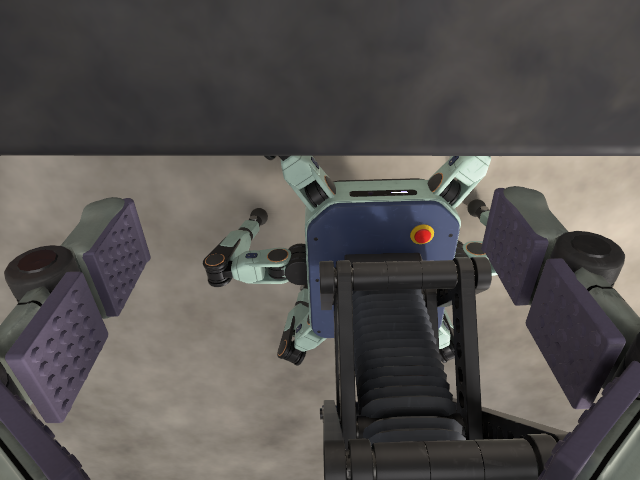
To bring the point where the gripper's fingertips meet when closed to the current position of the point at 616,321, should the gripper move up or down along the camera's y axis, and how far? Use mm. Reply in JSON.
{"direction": "down", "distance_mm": 22}

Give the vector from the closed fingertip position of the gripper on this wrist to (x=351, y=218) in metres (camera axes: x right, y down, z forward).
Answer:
(0.063, -0.036, 0.737)

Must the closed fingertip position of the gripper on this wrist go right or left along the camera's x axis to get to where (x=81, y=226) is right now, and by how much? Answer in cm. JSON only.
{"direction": "left", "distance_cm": 6.3}

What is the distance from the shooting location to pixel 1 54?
0.775 feet

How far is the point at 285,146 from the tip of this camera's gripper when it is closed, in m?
0.140

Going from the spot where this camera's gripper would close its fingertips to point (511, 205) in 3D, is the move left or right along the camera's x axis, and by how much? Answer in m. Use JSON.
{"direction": "right", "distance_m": 0.055}

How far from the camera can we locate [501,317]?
1.456 m

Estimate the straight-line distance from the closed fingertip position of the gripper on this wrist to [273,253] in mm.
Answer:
867

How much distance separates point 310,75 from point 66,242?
16.9 centimetres

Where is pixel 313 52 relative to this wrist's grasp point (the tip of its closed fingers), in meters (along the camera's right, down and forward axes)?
(-0.002, -0.094, 0.098)

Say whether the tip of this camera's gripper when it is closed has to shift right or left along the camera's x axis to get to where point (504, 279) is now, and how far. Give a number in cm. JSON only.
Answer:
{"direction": "right", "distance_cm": 5.4}

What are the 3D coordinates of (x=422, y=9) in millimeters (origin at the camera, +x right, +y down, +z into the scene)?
(52, -116, 227)

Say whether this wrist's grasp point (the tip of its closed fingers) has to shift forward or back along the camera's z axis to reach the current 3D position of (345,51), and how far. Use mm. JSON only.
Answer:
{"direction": "forward", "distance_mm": 98}

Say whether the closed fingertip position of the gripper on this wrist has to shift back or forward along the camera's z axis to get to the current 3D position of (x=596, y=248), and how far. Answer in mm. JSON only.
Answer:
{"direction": "back", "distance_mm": 35}

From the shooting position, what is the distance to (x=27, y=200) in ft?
3.869

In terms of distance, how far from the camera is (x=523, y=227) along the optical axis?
116 millimetres

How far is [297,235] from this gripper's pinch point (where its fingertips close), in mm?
1118

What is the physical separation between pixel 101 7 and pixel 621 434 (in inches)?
10.37

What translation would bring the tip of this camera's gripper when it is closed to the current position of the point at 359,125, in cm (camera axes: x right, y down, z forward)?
(2.5, -6.1, 12.2)

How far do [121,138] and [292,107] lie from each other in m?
0.103
